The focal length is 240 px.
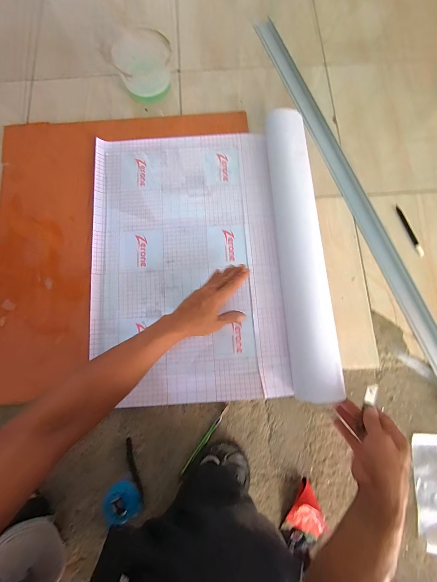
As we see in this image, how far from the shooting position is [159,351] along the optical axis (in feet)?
1.272

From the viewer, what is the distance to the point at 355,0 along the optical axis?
0.716m

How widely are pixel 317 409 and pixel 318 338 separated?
0.165 metres

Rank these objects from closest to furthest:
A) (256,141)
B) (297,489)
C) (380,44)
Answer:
(297,489), (256,141), (380,44)

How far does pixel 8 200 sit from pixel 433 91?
1.083 meters

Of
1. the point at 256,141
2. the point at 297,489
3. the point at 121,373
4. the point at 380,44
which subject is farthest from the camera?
the point at 380,44

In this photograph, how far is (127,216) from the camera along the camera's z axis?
55.4 centimetres

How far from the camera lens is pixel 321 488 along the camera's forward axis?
0.480 metres

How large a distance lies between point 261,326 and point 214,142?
1.510 ft

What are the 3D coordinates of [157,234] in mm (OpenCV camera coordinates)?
(-139, -129, 547)

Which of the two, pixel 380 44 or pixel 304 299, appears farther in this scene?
pixel 380 44

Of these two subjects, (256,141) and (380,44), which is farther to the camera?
(380,44)

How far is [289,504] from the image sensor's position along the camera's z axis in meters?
0.473

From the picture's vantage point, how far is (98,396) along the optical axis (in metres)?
0.313

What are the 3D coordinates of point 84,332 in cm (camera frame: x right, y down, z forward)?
(-27.9, 8.7, 49.9)

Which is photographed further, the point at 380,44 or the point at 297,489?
the point at 380,44

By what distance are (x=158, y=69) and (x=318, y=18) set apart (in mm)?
521

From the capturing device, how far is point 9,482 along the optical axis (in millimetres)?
219

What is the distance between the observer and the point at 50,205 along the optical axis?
54.6 centimetres

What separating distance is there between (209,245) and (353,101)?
53.6 cm

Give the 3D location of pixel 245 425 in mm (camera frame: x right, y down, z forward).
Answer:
(56, 280, 499)

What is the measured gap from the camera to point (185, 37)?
67.3cm

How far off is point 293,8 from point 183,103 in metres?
0.465
